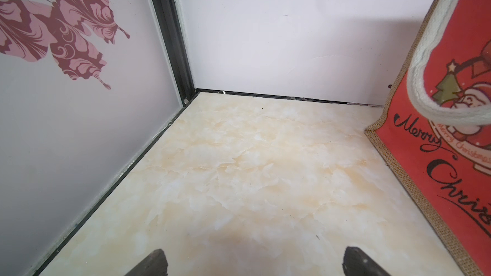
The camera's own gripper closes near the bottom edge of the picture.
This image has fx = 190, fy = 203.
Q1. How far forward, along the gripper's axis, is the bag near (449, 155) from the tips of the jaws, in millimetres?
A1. ~104 millimetres.

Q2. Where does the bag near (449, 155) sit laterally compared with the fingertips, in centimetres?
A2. Right: 19.7 centimetres.

